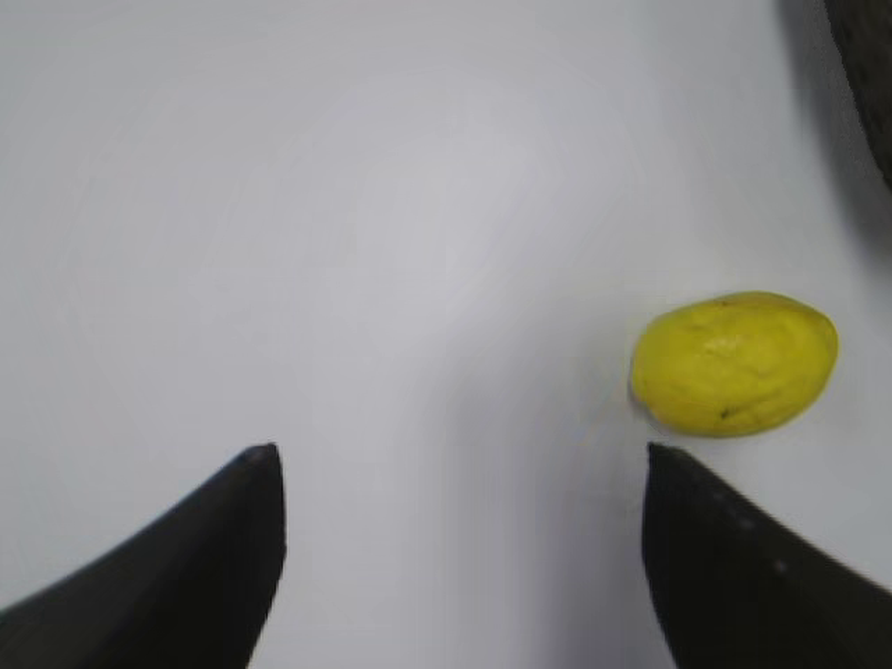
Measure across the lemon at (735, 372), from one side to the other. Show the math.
Real size ≈ 6.1 cm
Opposite edges: (735, 293), (735, 436)
Apparent size = 436 - 293 = 143 px
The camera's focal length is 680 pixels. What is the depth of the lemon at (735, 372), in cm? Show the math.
Depth = focal length * real size / apparent size = 680 * 6.1 / 143 = 29.0 cm
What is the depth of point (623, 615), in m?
0.336
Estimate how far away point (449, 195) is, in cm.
35.5
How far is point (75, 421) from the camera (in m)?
0.384
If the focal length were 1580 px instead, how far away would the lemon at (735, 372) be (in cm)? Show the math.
Depth = focal length * real size / apparent size = 1580 * 6.1 / 143 = 67.4 cm
